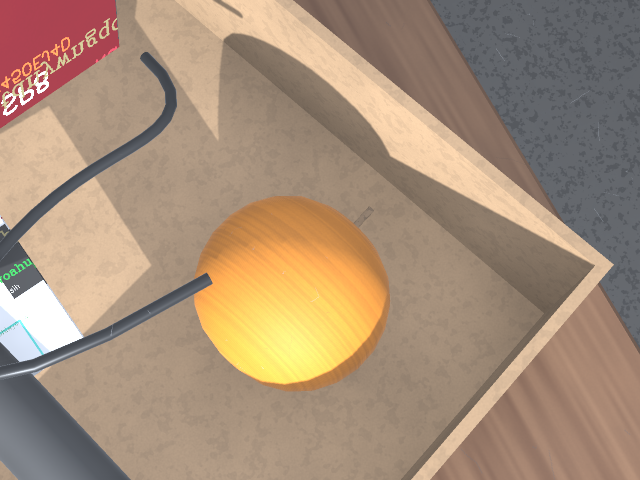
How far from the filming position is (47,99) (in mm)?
415

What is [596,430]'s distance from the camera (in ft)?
1.261

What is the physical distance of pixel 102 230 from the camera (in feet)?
1.313

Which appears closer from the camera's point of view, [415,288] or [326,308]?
[326,308]

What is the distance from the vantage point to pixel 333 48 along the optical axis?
0.344 m

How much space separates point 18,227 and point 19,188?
7.9 centimetres

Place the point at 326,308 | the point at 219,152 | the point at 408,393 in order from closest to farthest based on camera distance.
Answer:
the point at 326,308
the point at 408,393
the point at 219,152

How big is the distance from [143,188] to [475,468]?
0.167 metres

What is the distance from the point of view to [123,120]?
1.356ft

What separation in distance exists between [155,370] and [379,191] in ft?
0.364

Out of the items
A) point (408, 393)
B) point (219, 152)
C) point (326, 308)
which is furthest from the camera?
point (219, 152)

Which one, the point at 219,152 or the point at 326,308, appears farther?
the point at 219,152

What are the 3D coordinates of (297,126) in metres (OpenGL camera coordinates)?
(-0.009, 0.046, -0.414)

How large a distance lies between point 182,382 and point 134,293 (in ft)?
0.129

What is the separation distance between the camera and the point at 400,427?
0.381m

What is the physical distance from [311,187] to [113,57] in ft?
0.323

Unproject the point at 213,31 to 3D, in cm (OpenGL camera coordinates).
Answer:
(-4.4, 8.6, -42.3)

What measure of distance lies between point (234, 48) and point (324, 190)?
0.232 ft

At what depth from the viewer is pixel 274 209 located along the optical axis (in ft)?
1.118

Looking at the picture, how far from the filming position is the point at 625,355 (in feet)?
1.288

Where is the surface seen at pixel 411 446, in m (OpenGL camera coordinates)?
(0.034, -0.076, -0.379)

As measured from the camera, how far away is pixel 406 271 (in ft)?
1.304
